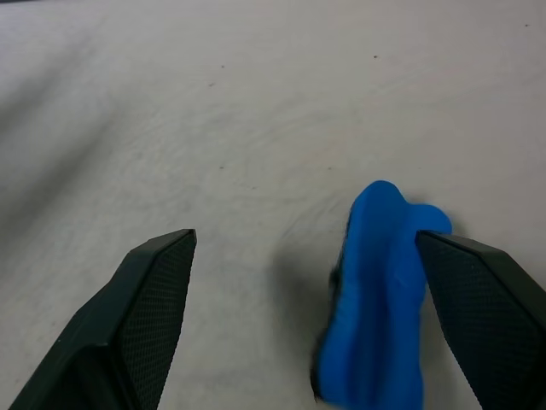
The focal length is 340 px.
Q: Which of the two, pixel column 325, row 346 or pixel column 124, row 137, is further from the camera? Format: JSON
A: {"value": "pixel column 124, row 137"}
Q: distance camera the eraser @ column 380, row 299
I need it in cm. Format: JSON
A: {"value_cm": 10.0}
Q: Looking at this photo, what's the depth of pixel column 177, row 214 (cm)? Format: JSON
A: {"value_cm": 15.7}
Q: checking depth order, pixel column 274, row 358 or pixel column 32, row 281 nearer the camera? Format: JSON
A: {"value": "pixel column 274, row 358"}
Q: So is pixel column 484, row 325 further from the camera than 4cm, would you say? Format: JSON
A: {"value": true}
